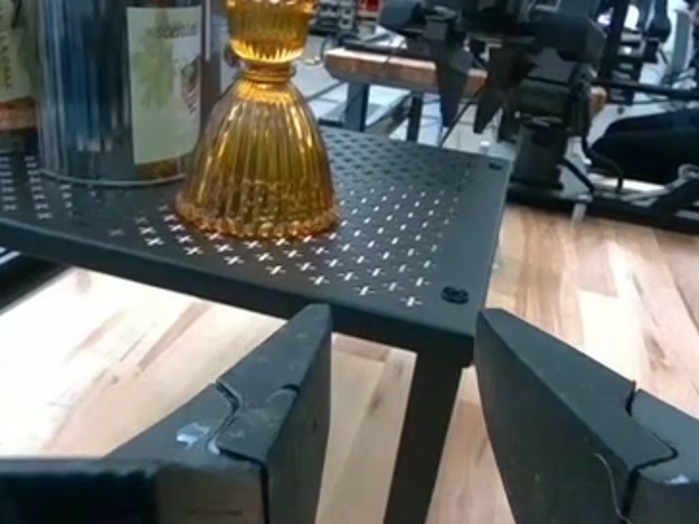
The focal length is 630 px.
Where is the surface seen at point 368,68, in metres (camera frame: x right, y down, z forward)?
(0.068, -0.685, 2.184)

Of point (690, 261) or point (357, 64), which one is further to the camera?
point (357, 64)

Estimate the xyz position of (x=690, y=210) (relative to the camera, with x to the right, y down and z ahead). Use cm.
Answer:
(39.3, -5.9, 71.1)

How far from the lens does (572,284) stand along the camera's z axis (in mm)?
545

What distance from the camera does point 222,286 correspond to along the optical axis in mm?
212

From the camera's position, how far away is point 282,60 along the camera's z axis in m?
0.236

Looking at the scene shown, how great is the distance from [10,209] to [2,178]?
3.9cm

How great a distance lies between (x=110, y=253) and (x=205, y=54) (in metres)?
0.106

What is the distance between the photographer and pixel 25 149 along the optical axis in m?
0.303

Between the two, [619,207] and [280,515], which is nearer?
[280,515]

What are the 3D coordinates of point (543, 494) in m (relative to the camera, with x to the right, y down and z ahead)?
(0.026, 0.030, 0.082)

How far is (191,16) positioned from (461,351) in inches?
7.00

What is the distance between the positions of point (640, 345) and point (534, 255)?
15.6 cm

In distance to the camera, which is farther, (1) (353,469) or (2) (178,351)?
(2) (178,351)

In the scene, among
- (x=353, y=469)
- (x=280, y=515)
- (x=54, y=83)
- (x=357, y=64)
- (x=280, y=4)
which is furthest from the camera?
(x=357, y=64)

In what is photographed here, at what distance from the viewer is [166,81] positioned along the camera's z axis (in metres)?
0.262

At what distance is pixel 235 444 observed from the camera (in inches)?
2.47

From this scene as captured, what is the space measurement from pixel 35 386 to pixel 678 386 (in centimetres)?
40.4

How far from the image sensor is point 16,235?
0.232 meters

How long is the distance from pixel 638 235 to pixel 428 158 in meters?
0.407

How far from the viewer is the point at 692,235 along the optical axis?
2.245ft

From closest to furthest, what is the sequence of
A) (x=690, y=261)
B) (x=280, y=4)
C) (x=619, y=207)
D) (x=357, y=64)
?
(x=280, y=4)
(x=690, y=261)
(x=619, y=207)
(x=357, y=64)

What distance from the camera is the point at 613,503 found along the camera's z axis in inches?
2.54
